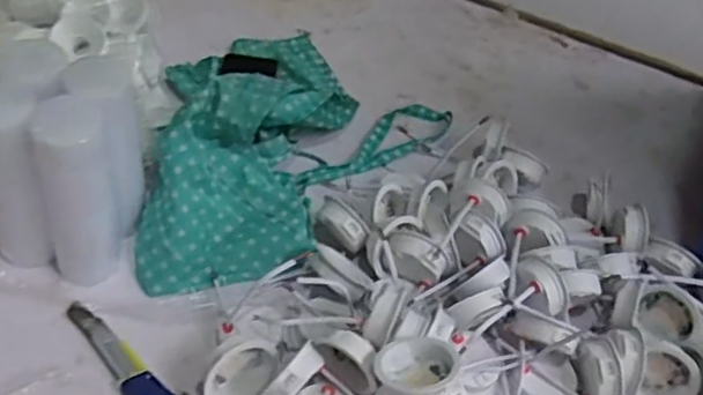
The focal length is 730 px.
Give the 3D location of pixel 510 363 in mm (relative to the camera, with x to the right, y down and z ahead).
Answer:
(160, 167, 734)

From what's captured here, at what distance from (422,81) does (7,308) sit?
61.9cm

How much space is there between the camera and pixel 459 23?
1155mm

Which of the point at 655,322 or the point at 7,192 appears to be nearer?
the point at 7,192

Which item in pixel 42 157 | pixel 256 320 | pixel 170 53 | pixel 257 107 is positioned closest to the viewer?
pixel 42 157

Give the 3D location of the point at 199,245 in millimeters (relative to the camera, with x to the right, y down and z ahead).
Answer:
(-157, 49, 753)

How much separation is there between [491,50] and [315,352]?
2.082ft

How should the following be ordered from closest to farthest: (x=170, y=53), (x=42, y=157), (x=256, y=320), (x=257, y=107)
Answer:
1. (x=42, y=157)
2. (x=256, y=320)
3. (x=257, y=107)
4. (x=170, y=53)

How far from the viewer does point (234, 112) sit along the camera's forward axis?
2.538 ft

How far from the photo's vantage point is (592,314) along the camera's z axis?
80.2cm

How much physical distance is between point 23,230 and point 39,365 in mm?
130

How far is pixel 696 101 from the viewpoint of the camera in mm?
1072

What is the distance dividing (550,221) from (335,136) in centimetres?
30.6

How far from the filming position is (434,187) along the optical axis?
0.821 metres

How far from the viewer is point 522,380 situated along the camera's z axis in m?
0.705

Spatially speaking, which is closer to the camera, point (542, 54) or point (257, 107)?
point (257, 107)

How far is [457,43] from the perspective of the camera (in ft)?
3.665

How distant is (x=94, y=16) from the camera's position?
0.832m

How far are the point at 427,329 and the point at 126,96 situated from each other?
1.144ft

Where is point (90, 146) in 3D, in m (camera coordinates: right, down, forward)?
(-0.224, -0.044, 0.627)

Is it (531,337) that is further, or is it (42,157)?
(531,337)

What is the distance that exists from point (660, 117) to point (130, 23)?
28.95 inches

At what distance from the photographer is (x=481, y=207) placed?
2.605 ft
